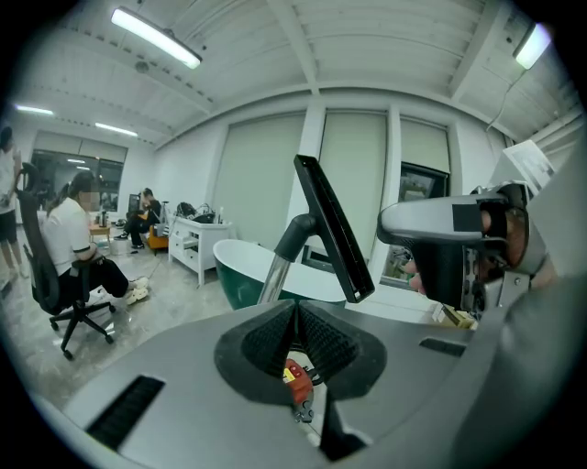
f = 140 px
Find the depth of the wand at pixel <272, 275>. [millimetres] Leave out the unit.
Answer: 210
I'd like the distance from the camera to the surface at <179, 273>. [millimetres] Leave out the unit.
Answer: 1578
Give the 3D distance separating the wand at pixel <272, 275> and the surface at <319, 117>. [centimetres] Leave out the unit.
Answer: 195.6
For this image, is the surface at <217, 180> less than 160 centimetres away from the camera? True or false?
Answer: False.
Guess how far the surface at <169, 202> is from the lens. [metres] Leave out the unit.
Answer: 2.571
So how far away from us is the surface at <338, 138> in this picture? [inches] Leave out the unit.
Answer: 58.8
